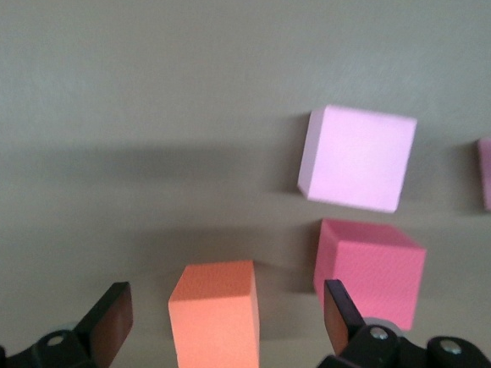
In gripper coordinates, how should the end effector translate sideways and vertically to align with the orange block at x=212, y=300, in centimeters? It's 1.4 centimeters to the left and 4.0 centimeters down.
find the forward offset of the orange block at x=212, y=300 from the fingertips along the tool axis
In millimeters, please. Around 57 millimeters forward.
